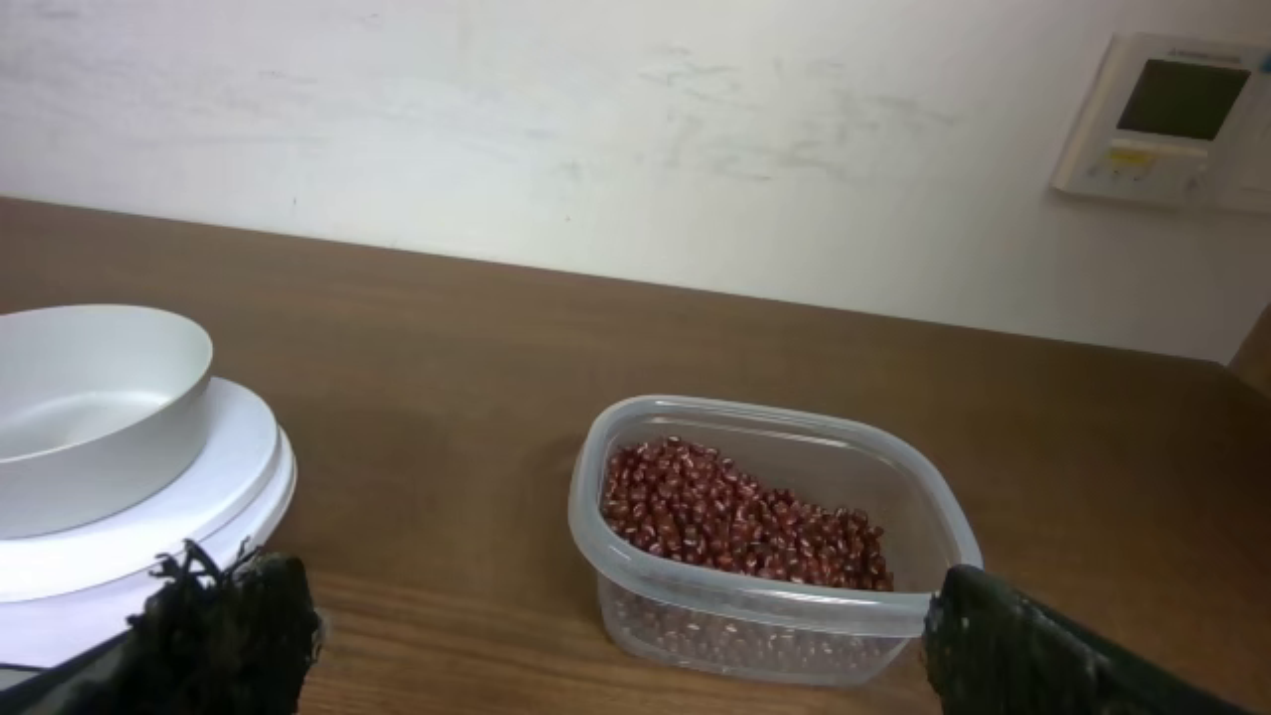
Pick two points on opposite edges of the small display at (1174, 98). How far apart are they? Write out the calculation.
True size ~ 7.8 cm
Edge pixels: (1133, 93), (1231, 106)
Size in pixels = sqrt((1231 - 1133)**2 + (106 - 93)**2) = 99 px
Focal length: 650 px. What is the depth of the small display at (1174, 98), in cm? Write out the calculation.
Depth = focal length * true size / size in pixels = 650 * 7.8 / 99 = 51.2 cm
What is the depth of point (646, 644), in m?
0.27
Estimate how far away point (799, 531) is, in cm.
28.2
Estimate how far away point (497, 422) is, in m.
0.41
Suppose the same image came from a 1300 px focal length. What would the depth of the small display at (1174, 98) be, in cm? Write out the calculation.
Depth = focal length * true size / size in pixels = 1300 * 7.8 / 99 = 102.4 cm
